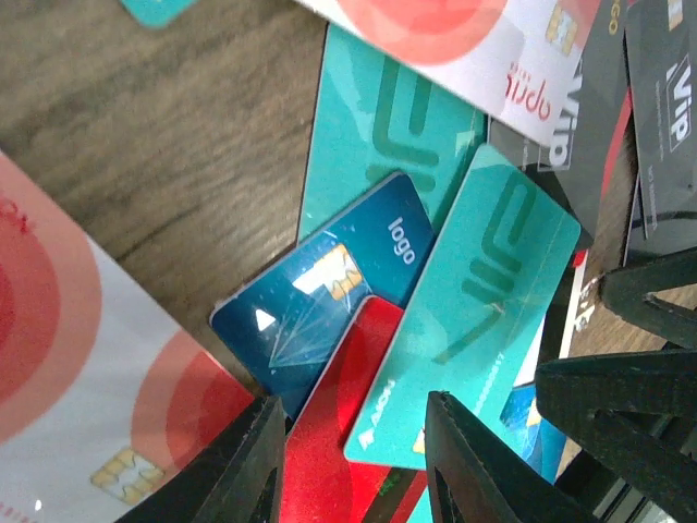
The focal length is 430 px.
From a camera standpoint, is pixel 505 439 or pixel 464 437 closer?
pixel 464 437

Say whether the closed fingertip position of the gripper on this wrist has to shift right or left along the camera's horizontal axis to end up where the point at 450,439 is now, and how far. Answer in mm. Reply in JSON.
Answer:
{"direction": "right", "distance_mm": 17}

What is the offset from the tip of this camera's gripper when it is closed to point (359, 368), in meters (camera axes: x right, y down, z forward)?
(0.001, -0.010, 0.007)

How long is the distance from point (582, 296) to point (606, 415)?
6.2 cm

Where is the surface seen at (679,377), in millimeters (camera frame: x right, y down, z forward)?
(63, 22, 82)

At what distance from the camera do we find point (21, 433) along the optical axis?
0.235 ft

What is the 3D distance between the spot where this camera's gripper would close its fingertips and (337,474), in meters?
0.023

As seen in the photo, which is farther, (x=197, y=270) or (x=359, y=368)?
(x=359, y=368)

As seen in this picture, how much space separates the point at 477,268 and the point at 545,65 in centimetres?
5.6

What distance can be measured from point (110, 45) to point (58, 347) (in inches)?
1.95

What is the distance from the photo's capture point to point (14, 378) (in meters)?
0.069

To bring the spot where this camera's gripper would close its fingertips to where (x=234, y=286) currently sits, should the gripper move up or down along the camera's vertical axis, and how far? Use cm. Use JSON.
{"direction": "up", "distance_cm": 3.1}

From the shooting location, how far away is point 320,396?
0.099 m

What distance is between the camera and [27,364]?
6.9 centimetres

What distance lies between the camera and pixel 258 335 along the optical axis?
88 millimetres

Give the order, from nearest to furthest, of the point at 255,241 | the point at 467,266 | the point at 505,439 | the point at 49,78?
the point at 49,78, the point at 255,241, the point at 467,266, the point at 505,439

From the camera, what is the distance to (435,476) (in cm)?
9.1

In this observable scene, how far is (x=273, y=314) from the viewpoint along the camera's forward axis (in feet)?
0.291

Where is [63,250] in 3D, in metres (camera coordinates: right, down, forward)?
(-0.047, -0.002, 0.068)

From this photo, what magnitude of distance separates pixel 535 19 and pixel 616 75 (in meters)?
0.044

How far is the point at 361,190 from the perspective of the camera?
3.63 inches

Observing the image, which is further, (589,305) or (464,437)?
(589,305)

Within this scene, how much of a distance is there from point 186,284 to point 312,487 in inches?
2.40

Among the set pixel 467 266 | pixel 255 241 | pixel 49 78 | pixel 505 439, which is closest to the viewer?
pixel 49 78

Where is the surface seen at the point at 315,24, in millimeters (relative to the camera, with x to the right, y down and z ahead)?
(-7, -45, 79)

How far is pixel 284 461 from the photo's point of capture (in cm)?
9.8
